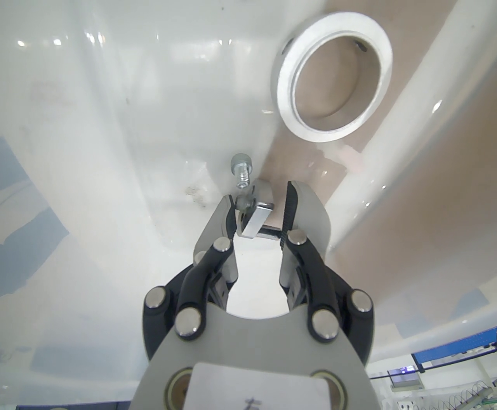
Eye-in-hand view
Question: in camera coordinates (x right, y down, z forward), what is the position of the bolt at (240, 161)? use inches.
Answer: (-0.3, -0.8, 4.2)

